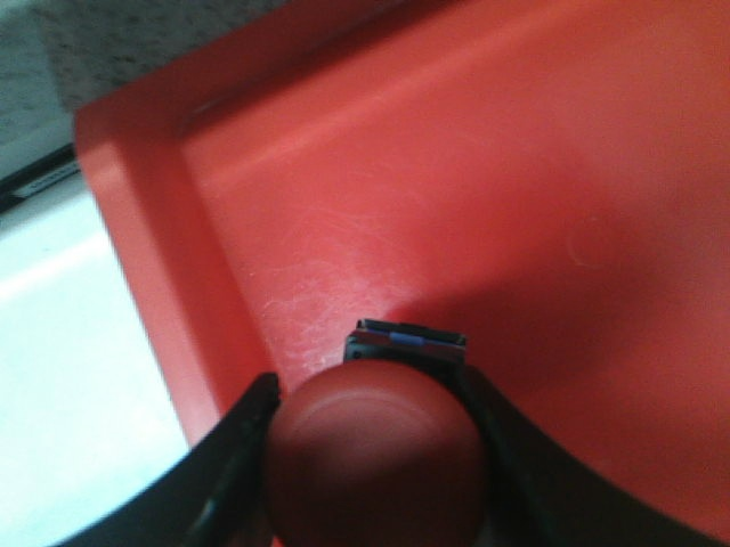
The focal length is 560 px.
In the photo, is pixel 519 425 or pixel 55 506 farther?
pixel 55 506

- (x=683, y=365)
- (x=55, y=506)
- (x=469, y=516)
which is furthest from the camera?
(x=55, y=506)

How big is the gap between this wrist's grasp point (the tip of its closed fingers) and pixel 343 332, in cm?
7.2

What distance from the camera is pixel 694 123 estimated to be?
7.13 inches

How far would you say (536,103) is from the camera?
0.19 meters

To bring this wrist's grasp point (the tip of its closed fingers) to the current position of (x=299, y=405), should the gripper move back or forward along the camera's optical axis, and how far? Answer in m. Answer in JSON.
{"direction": "back", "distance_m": 0.031}

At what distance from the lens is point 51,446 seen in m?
0.20

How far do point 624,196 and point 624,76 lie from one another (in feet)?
0.13

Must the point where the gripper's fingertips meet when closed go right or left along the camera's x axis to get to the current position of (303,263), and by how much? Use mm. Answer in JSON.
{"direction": "left", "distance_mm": 23}

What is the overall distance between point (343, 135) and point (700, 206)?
0.12m

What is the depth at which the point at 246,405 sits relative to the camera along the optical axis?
0.10m

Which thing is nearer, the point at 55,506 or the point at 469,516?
the point at 469,516

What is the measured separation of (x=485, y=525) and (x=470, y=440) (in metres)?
0.01

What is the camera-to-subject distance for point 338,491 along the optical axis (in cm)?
7.9

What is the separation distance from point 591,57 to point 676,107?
0.104 ft

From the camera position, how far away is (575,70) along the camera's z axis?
0.19 metres

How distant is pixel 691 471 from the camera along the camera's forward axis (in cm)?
16.8

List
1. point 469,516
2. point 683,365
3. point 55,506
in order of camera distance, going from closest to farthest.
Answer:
point 469,516 → point 683,365 → point 55,506

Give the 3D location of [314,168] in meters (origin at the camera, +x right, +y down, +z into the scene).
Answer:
(-0.017, -0.032, 0.197)

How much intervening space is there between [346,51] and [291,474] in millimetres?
156

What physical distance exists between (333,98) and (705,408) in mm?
155

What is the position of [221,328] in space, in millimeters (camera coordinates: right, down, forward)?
(-44, 21, 176)

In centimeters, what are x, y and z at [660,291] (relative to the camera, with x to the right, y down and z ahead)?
(9.3, 1.0, 17.6)

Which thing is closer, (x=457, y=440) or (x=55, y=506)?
(x=457, y=440)

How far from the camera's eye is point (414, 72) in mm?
196

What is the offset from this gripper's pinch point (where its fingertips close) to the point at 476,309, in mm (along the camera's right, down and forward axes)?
(34, -16, 66)

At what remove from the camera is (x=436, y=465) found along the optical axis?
0.260ft
